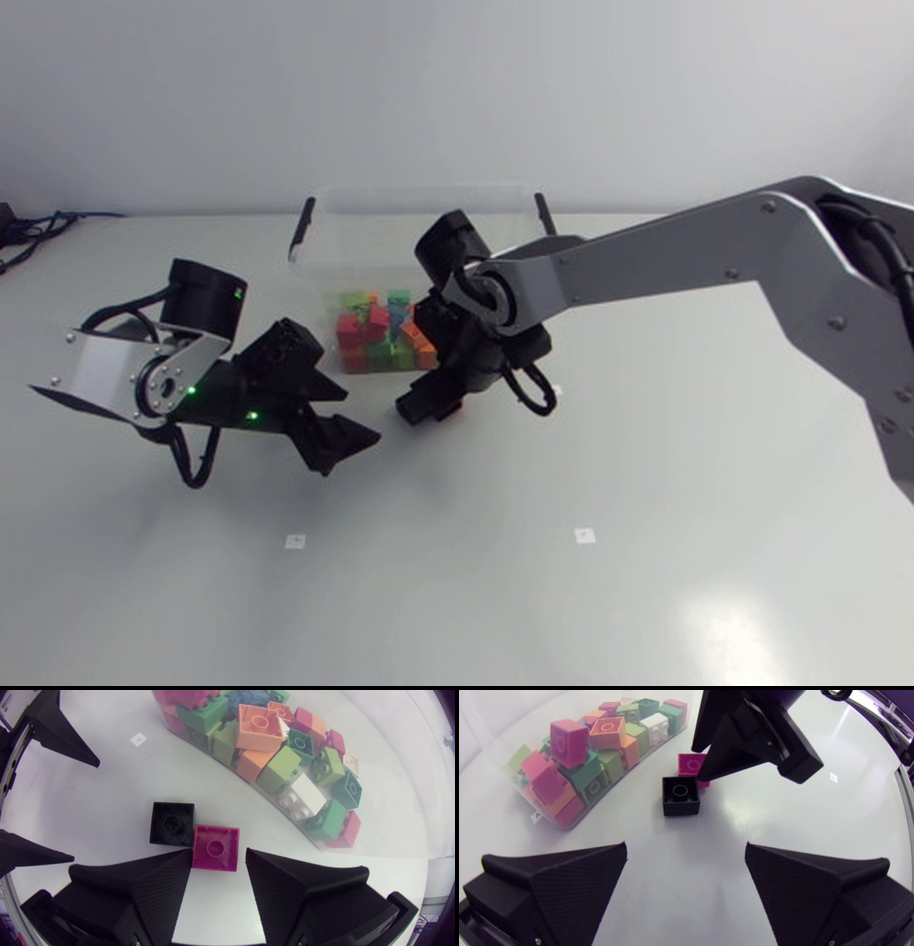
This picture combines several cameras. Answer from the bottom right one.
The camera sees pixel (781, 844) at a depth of 0.169 m.
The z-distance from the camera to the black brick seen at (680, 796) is 0.169 m.
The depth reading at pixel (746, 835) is 0.173 m.
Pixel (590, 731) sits 0.126 m from the camera.
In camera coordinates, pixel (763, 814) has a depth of 0.186 m.
